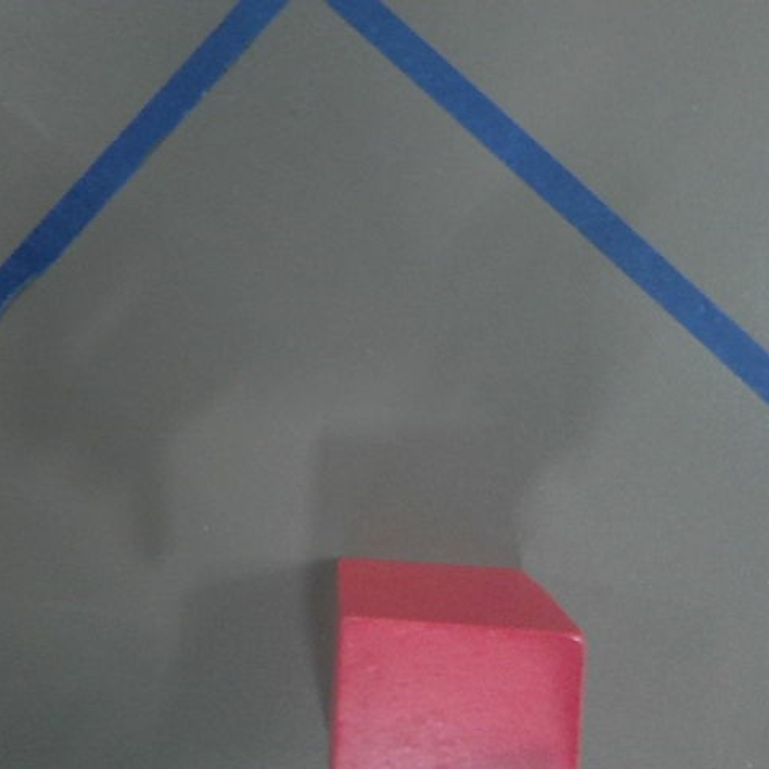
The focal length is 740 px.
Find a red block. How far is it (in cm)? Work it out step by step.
Position in the image: (458, 657)
Endpoints: (336, 663), (581, 672)
Size in pixels = sqrt((581 - 336)^2 + (672 - 663)^2) = 245 px
Physical size ≈ 5.0 cm
Distance from the camera = focal length * physical size / size in pixels = 740 * 5.0 / 245 = 15.1 cm
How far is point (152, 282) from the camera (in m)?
0.197
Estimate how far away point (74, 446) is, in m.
0.198
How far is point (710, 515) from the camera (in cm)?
19.9
